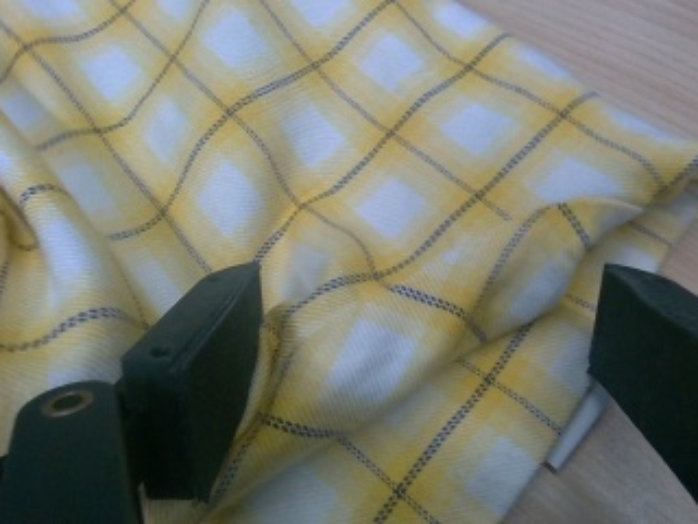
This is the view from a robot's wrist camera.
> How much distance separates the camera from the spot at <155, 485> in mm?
Roughly 67 millimetres.
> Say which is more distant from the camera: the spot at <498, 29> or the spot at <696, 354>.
The spot at <498, 29> is the more distant one.
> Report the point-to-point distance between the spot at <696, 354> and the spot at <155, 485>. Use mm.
Estimated: 77 millimetres.
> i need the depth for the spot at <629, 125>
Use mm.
Maybe 111 millimetres.
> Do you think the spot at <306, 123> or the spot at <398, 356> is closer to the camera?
That would be the spot at <398, 356>.
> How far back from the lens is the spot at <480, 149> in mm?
Approximately 120 millimetres.
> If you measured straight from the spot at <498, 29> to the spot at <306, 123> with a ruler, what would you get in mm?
Estimated: 62 millimetres.
